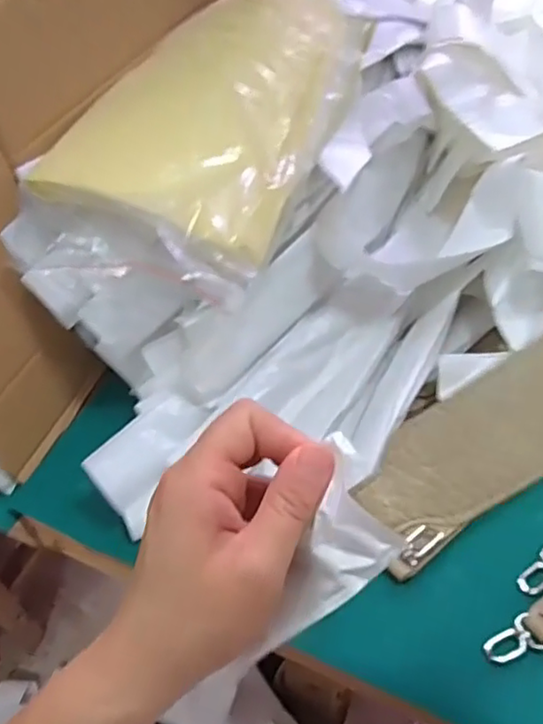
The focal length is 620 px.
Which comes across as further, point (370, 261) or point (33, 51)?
point (370, 261)

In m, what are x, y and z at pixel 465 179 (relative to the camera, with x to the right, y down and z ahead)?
(0.198, -0.186, 0.643)

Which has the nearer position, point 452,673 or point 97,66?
point 452,673

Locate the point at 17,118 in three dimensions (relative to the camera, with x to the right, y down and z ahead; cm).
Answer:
(-20.0, -19.2, 48.9)

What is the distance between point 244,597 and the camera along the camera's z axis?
22.5 cm

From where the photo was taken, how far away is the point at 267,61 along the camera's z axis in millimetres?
541

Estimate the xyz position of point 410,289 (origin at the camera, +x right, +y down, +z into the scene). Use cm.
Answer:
(12.8, -6.7, 57.7)

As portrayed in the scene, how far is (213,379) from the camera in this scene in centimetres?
51.0

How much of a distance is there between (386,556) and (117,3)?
522 mm

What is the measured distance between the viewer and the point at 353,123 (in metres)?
0.592

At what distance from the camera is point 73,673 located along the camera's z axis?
0.247 metres

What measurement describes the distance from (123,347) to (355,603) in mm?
274

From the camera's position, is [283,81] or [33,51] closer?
[33,51]

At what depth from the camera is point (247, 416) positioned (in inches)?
9.53

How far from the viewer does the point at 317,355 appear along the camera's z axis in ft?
1.775

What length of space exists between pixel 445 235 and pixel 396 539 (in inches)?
18.45

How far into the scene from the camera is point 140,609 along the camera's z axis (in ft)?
0.748

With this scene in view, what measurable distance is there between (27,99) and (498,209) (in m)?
0.417

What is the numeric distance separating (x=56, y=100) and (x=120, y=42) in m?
0.093

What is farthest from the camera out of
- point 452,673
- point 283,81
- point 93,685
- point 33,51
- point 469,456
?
point 283,81

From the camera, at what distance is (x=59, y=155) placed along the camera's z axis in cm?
49.9

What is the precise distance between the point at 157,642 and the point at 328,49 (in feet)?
1.696

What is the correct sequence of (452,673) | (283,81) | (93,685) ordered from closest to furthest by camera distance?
(93,685) < (452,673) < (283,81)
